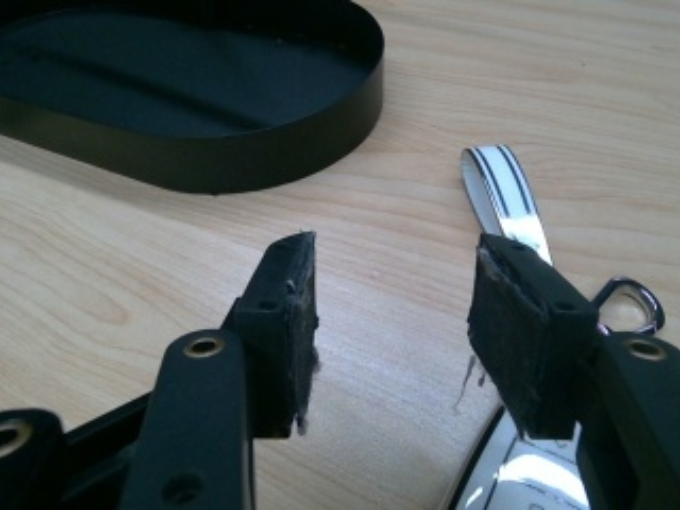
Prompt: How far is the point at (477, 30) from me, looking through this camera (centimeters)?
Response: Looks like 30.2cm.

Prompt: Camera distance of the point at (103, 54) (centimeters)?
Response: 29.5cm.

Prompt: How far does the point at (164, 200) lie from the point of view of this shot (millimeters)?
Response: 206mm from the camera.

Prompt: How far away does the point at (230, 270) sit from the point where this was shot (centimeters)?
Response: I'd say 17.7cm.

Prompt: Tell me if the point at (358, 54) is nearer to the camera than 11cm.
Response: no

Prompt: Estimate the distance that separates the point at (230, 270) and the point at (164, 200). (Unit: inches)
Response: I'd say 2.2in.

